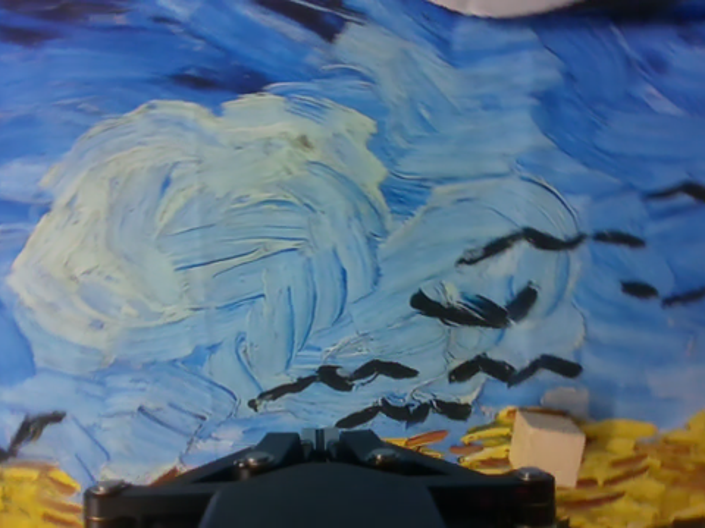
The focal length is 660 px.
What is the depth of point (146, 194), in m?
0.387
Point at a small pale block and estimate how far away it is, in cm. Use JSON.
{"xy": [548, 442], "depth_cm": 35.8}
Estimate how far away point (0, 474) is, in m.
0.407
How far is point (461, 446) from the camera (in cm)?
38.9
